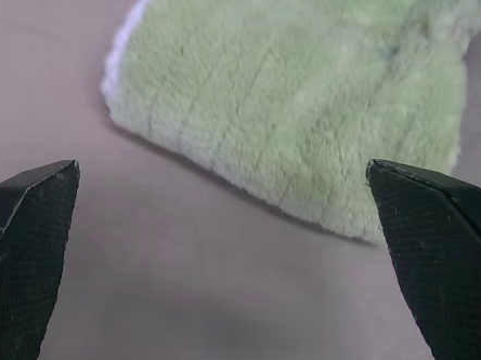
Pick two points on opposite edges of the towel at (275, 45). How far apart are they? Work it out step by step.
True span ≈ 12.4 cm
Edge pixels: (130, 10), (465, 92)
Span in the image = sqrt((465 - 130)^2 + (92 - 10)^2) = 345 px
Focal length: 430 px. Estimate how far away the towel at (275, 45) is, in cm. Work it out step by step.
Depth = focal length * true span / span in the image = 430 * 12.4 / 345 = 15.5 cm
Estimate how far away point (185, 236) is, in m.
0.14
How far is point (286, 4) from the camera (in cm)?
17.5
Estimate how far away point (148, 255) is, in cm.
13.0
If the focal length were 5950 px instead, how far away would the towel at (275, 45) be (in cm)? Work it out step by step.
Depth = focal length * true span / span in the image = 5950 * 12.4 / 345 = 213.9 cm
